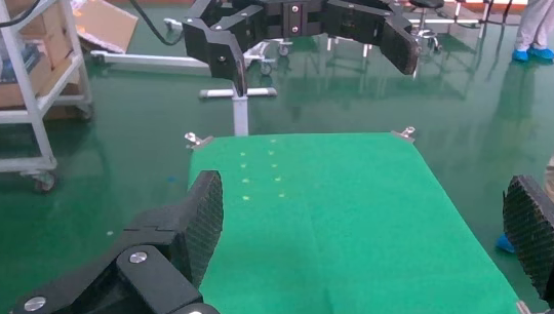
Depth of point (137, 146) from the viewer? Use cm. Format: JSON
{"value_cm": 289.6}
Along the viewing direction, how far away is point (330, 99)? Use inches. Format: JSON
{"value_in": 144.8}
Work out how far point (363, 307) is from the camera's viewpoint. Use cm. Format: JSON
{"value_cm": 82.6}
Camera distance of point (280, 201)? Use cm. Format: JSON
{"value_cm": 112.9}
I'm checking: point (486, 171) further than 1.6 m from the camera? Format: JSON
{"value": true}
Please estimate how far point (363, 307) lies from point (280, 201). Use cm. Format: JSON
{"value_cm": 38.0}
